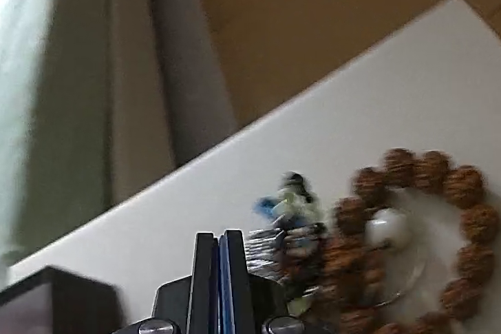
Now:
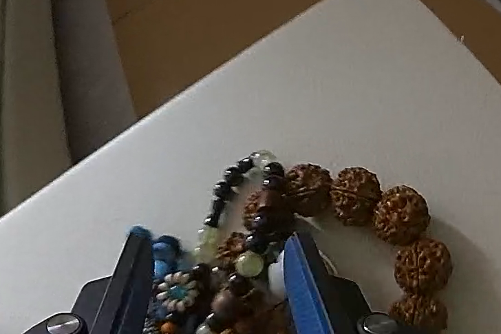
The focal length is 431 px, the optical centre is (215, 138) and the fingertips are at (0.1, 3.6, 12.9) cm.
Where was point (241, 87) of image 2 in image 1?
[334, 107]
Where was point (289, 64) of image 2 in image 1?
[376, 88]
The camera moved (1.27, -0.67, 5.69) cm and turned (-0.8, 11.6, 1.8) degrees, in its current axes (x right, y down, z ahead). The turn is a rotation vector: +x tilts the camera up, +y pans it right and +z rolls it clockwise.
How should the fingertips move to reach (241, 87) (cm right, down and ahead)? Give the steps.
In image 1: (334, 107)
Lens distortion: too large to triangulate
Estimated depth ≈ 19.8 cm
Right of the camera = (x - centre x) × depth / focal length = (241 - 215) × 19.8 / 431 = 1.2 cm
Down from the camera = (y - centre y) × depth / focal length = (87 - 138) × 19.8 / 431 = -2.3 cm
From the fingertips = (right, down, depth) - fingertips = (1.2, -2.3, 19.8) - (0.1, 3.6, 12.9) = (1.1, -5.9, 6.9) cm
Between the fingers? no
